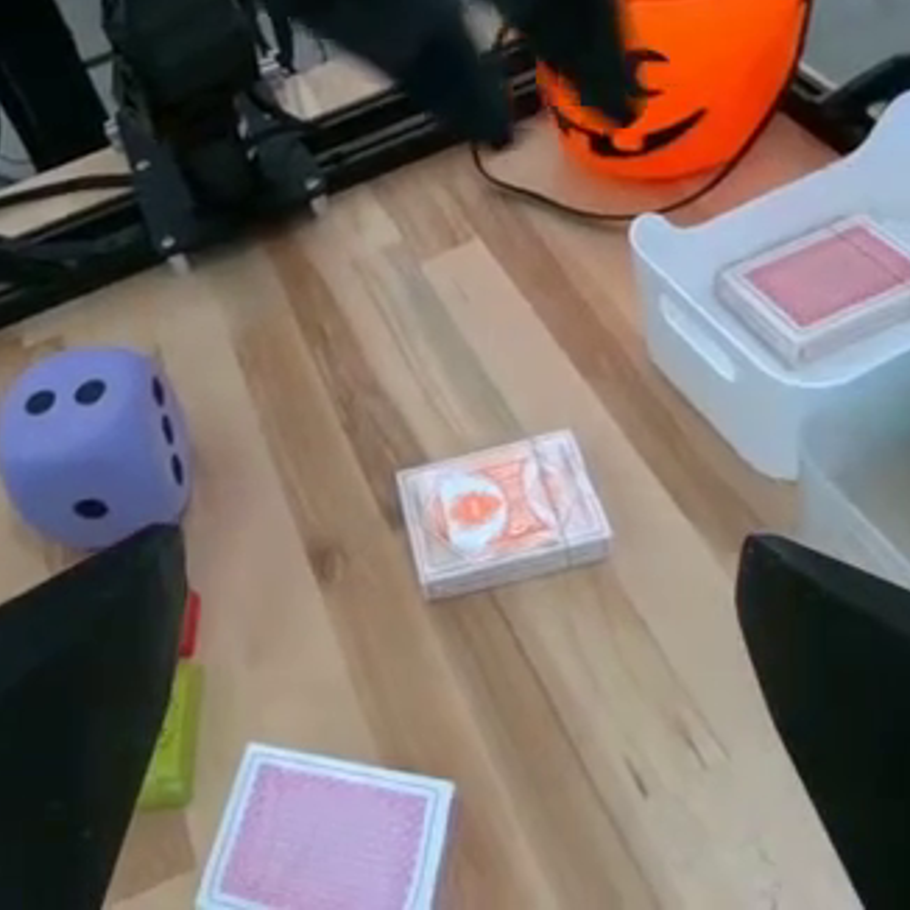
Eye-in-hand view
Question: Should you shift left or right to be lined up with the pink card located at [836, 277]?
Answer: Right, as far as I can tell.

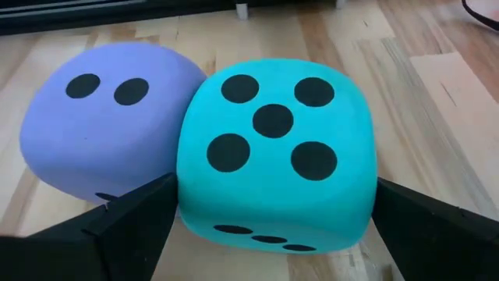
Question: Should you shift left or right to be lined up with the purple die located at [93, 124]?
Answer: Left, as far as I can tell.

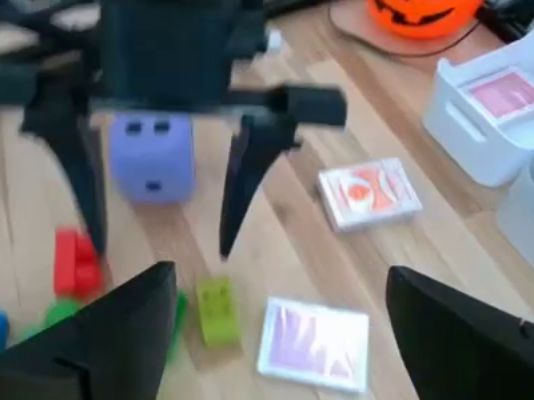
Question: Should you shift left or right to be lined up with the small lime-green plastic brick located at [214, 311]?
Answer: Left, as far as I can tell.

